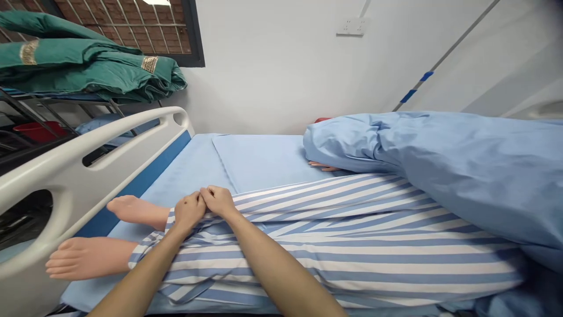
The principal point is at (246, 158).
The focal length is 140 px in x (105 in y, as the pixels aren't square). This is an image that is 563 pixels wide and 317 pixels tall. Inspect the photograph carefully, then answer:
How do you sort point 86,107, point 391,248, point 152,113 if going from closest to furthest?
point 391,248
point 152,113
point 86,107

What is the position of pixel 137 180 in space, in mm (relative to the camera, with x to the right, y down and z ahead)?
(-358, 95, 446)

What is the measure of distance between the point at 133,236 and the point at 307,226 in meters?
0.472

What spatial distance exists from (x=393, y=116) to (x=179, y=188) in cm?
83.9

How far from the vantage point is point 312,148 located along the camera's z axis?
0.615 meters

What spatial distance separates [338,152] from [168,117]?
752 millimetres

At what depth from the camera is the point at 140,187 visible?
46.0 centimetres

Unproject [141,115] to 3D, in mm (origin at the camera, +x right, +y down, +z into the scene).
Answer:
(-394, -210, 511)

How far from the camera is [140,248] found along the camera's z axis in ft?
0.895

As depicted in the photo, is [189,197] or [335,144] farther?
[335,144]

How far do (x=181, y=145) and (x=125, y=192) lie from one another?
42.5 centimetres

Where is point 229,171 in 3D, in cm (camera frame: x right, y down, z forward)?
(-7.3, 7.8, 59.5)

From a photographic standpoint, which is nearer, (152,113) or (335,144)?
(335,144)

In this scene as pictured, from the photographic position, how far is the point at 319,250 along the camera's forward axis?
10.99 inches

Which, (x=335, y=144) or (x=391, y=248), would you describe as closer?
(x=391, y=248)

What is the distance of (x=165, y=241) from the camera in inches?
10.17

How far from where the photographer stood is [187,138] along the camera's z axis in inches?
32.53

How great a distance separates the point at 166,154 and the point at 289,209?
0.576 m

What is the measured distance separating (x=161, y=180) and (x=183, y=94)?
1082 millimetres

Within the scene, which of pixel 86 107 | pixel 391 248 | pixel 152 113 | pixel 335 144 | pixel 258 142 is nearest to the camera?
pixel 391 248

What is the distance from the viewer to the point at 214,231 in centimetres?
37.7

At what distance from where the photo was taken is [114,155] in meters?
0.382

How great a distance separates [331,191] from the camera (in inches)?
15.83
